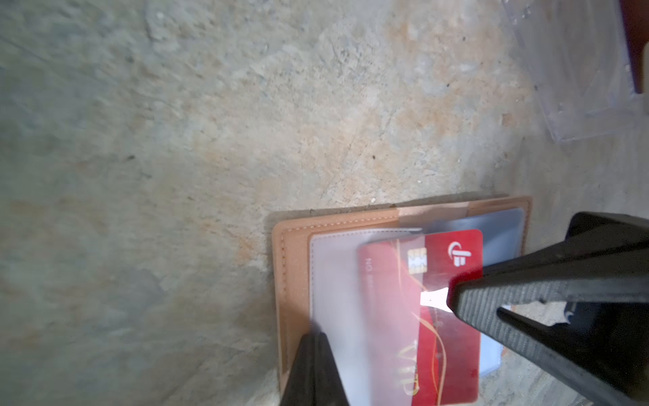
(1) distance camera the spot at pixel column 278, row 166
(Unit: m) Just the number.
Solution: 0.083
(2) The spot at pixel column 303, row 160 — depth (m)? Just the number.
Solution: 0.086
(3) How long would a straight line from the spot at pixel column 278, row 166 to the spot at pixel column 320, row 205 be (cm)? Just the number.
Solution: 2.2
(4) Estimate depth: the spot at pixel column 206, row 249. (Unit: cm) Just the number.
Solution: 7.8
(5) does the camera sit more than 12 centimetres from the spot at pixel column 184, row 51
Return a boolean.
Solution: False
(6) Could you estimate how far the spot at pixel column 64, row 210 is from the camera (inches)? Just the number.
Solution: 2.5
